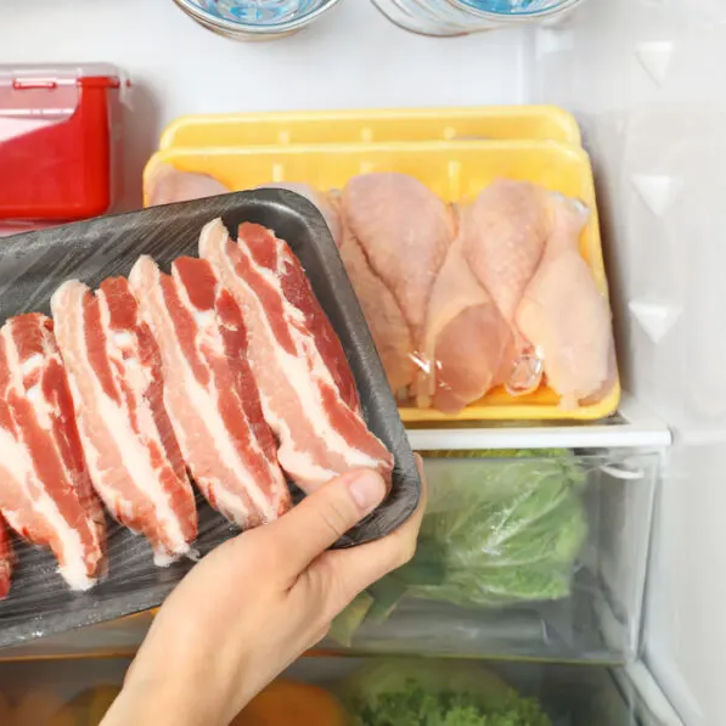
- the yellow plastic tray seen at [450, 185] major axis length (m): 0.28
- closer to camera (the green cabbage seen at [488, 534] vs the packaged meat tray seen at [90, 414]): packaged meat tray
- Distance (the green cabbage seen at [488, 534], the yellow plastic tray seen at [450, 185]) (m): 0.21
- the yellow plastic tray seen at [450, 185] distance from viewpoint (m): 0.71
